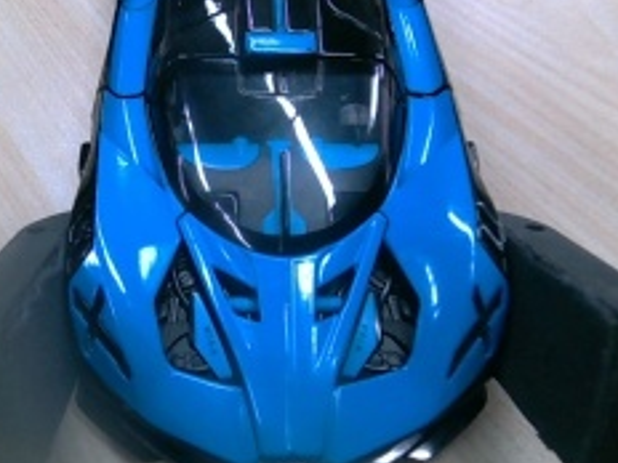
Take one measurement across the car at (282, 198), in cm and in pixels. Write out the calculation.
Real size ≈ 5.8 cm
Edges: (75, 198), (488, 198)
Size in pixels = 488 - 75 = 413 px
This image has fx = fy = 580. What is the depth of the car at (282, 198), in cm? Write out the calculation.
Depth = focal length * real size / size in pixels = 580 * 5.8 / 413 = 8.1 cm
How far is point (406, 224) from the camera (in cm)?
8.8
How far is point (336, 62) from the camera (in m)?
0.095
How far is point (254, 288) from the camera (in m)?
0.085
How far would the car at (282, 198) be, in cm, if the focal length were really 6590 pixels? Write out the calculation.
Depth = focal length * real size / size in pixels = 6590 * 5.8 / 413 = 92.5 cm
